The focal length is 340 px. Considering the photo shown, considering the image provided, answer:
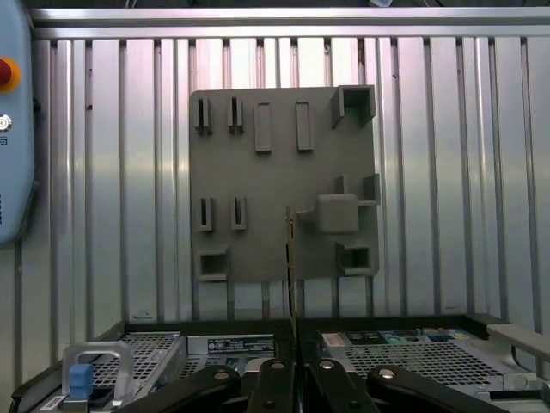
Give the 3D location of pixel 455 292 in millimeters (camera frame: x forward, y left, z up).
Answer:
(391, -210, -94)

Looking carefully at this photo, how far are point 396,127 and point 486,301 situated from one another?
22.8 centimetres

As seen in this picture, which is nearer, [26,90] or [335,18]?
[26,90]

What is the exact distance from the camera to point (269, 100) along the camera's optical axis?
0.385m

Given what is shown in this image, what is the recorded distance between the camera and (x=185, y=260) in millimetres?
384

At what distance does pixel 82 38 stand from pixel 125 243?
24.4 centimetres

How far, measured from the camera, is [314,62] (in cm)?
39.8

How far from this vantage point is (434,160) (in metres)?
0.398

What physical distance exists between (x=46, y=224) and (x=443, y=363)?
42.6cm

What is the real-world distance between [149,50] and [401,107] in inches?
11.89

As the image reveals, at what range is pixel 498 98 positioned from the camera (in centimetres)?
40.2

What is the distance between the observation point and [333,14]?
400 mm

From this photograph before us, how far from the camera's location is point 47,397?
23.4 centimetres

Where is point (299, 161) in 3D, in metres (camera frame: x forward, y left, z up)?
(0.385, -0.029, 0.057)

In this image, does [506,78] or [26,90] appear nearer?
[26,90]

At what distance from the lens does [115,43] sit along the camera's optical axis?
392mm

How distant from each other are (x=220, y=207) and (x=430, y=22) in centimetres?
33.4

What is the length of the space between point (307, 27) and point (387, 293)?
0.325 m

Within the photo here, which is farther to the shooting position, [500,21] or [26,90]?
[500,21]

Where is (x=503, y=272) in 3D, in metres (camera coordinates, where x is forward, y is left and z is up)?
(0.394, -0.268, -0.071)

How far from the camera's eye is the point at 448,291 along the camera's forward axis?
391 mm
